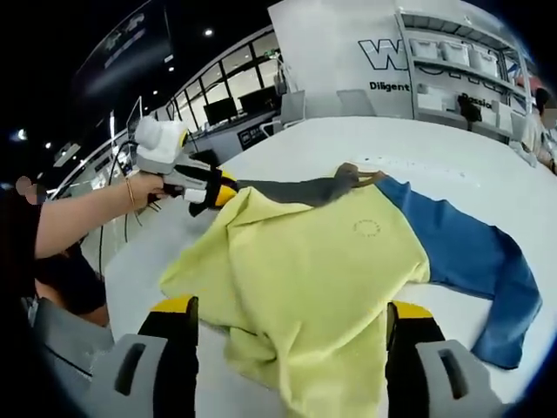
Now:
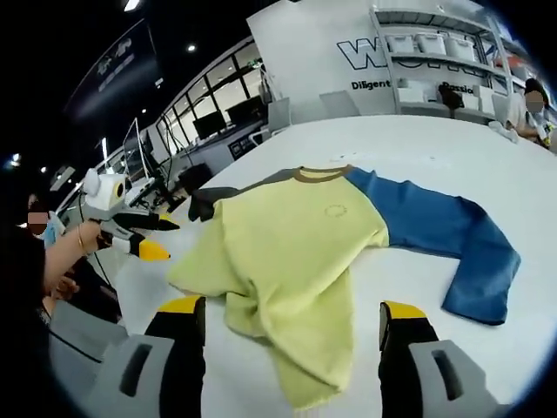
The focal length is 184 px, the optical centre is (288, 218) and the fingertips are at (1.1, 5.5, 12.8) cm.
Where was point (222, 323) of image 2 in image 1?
[223, 358]
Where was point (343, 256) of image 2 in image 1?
[381, 292]
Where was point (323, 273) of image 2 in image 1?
[355, 313]
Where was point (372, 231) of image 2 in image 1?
[413, 263]
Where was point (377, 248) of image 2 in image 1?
[416, 284]
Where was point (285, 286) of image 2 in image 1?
[308, 326]
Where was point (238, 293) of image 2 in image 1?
[245, 331]
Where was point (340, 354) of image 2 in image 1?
[365, 409]
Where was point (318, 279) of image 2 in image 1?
[349, 322]
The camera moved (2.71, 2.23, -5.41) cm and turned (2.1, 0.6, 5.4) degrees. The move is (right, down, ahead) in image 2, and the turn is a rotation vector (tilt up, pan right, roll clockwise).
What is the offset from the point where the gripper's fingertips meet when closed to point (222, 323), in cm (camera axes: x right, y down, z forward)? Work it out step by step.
Same point in image 1: (223, 358)
Lens distortion: too large to triangulate
Estimated depth: about 17.8 cm
Right of the camera: about -7.7 cm
Down from the camera: about 12.2 cm
Offset = (right, down, depth) - fingertips = (-7.7, 12.2, 17.8) - (1.1, 5.5, 12.8) = (-8.8, 6.7, 5.0) cm
Would closing now pinch that exact spot? no
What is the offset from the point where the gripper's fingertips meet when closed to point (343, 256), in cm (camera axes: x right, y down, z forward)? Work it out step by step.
Same point in image 1: (381, 292)
Lens distortion: too large to triangulate
Estimated depth: about 19.5 cm
Right of the camera: about 6.1 cm
Down from the camera: about 4.2 cm
Offset = (right, down, depth) - fingertips = (6.1, 4.2, 19.5) - (1.1, 5.5, 12.8) = (5.0, -1.3, 6.7) cm
Would closing now pinch that exact spot? no
